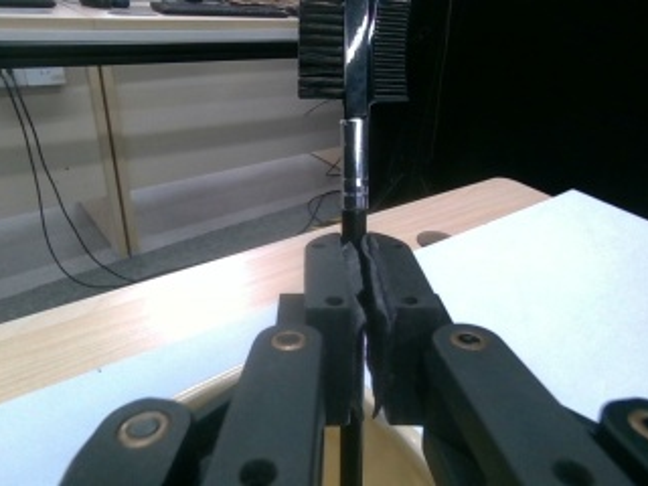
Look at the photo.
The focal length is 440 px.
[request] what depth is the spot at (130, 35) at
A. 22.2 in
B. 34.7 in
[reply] B.
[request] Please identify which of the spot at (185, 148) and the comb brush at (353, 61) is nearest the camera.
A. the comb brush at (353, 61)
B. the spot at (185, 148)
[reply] A.
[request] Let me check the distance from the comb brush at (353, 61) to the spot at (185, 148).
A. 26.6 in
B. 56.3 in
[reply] B.
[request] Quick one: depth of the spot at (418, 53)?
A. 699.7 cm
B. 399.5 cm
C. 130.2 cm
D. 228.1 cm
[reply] C.
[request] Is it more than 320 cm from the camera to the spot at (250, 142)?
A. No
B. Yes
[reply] A.
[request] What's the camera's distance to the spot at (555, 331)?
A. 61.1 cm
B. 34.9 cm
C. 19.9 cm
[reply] B.
